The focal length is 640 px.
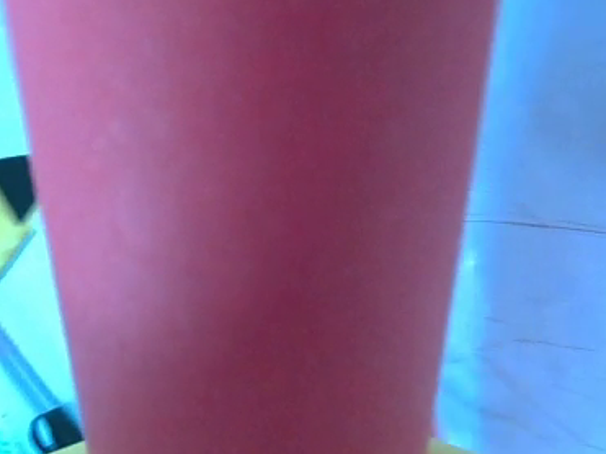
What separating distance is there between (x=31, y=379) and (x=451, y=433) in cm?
47.5

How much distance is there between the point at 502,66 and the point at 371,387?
0.364ft

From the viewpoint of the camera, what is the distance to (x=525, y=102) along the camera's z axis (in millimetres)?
140

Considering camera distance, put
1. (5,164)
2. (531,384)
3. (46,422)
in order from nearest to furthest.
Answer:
1. (531,384)
2. (5,164)
3. (46,422)

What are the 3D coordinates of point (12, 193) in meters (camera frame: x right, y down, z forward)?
(-0.112, -0.013, 0.238)

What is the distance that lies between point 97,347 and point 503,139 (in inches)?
4.69

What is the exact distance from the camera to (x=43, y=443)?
482 mm

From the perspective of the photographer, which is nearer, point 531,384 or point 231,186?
point 231,186

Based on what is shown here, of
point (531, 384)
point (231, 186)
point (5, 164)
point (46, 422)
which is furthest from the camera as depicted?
point (46, 422)

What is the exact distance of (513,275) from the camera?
0.154 m

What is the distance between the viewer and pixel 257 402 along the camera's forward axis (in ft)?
0.153

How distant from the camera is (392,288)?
0.047m

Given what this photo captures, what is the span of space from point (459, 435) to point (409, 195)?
15.2cm

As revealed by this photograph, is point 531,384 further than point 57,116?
Yes

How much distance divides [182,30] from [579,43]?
0.369ft

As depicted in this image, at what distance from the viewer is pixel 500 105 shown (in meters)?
0.145

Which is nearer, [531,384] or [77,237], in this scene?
[77,237]

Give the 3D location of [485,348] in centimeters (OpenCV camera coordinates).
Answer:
(4.5, 3.0, 16.5)

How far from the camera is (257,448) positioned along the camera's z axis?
0.158 feet

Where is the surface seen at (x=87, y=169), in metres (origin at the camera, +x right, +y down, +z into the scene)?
(-0.014, -0.004, 0.042)

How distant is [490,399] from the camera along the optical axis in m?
0.168

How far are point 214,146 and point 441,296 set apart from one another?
0.074ft

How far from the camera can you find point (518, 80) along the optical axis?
140 mm
